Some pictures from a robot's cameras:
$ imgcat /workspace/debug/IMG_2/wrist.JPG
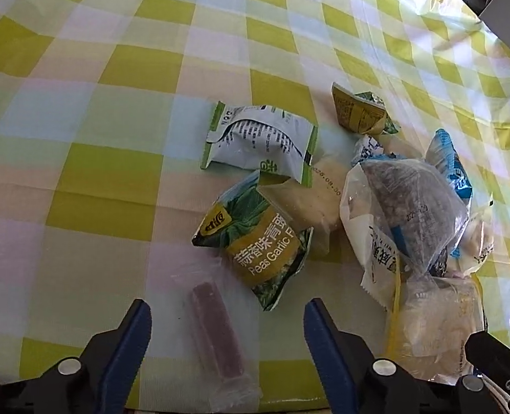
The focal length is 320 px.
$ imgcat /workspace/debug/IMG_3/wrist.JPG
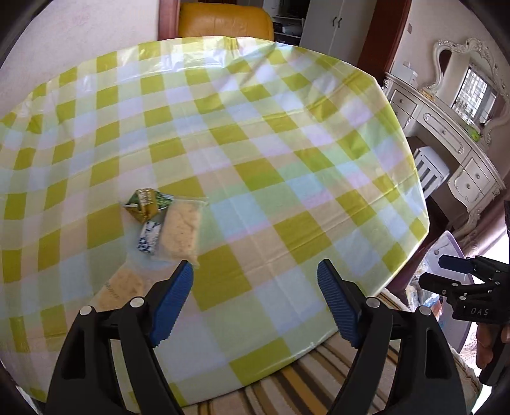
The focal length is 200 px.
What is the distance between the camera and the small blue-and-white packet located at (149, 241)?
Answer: 18.0 cm
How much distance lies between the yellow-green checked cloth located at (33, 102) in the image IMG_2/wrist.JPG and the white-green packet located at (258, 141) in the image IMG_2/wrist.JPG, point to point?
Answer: 14.9 cm
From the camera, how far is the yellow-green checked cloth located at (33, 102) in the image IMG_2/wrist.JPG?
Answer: 16.1 cm
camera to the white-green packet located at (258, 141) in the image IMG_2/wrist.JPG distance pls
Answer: 17.4 cm
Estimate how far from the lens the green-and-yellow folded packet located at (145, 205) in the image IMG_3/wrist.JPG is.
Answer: 19.0 cm
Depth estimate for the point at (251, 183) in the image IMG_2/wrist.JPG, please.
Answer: 16.5 cm
